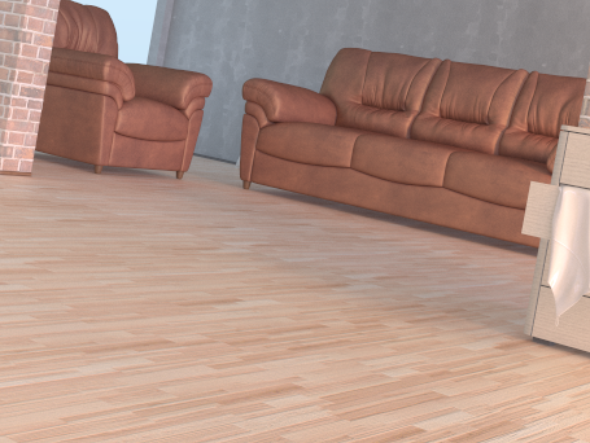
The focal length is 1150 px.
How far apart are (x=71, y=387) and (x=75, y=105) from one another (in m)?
4.18

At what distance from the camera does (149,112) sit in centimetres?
617

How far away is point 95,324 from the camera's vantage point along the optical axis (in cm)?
248

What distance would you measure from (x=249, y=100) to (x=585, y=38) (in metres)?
2.28

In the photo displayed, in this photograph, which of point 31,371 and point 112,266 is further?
point 112,266

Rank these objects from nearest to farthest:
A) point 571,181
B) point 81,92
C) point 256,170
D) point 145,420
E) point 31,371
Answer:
point 145,420, point 31,371, point 571,181, point 81,92, point 256,170

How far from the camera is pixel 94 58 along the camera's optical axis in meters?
5.87

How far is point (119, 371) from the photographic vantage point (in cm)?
214

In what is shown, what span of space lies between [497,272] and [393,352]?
2.13 meters

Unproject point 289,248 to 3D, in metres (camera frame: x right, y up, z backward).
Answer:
(-0.02, -0.10, -4.39)

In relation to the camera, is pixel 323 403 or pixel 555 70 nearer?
pixel 323 403

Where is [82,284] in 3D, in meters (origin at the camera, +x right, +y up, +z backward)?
(-0.54, -0.16, -2.90)

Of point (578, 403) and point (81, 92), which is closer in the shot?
point (578, 403)

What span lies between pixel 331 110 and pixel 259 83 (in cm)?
62

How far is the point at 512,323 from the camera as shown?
357cm

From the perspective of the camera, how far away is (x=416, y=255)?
4.91m

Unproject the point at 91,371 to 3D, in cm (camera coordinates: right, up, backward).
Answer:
(-37, -27, -210)

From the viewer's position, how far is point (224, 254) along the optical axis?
3897mm

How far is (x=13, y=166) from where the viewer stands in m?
5.16

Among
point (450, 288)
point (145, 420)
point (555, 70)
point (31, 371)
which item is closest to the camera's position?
point (145, 420)

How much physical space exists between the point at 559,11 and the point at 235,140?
8.80 ft

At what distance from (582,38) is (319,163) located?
7.05 ft

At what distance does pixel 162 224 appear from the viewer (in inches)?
173
